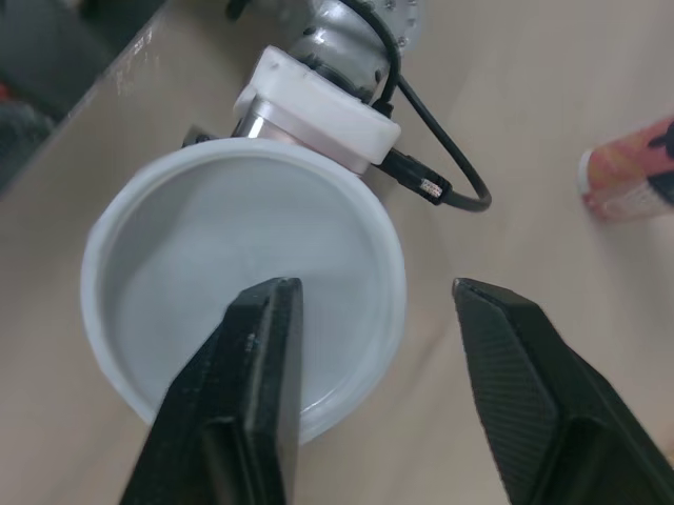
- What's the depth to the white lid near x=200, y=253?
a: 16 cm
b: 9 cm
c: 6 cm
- b: 9 cm
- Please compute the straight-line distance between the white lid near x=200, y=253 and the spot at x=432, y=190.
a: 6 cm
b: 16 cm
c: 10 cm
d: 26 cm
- c: 10 cm
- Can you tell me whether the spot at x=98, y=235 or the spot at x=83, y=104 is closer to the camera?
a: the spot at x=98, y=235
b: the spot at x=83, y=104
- a: the spot at x=98, y=235
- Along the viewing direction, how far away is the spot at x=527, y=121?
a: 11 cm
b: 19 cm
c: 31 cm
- c: 31 cm
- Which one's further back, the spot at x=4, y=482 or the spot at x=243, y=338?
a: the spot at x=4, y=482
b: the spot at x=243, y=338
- a: the spot at x=4, y=482
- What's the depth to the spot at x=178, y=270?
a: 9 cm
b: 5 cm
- a: 9 cm
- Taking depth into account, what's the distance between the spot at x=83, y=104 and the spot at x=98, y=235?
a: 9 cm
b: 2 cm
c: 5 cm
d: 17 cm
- d: 17 cm
